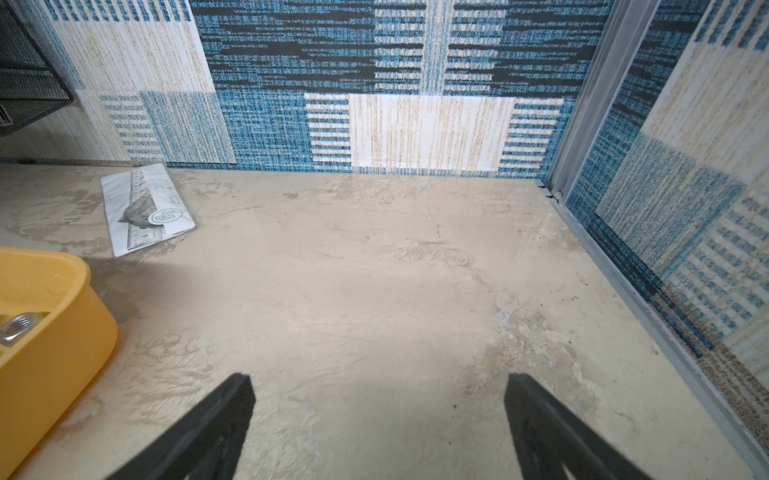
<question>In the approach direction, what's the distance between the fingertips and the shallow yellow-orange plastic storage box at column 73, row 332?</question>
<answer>70 mm.</answer>
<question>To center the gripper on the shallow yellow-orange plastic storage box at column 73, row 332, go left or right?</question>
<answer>Left.</answer>
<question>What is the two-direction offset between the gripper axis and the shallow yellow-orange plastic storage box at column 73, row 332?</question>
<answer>206 mm left, then 45 mm down.</answer>
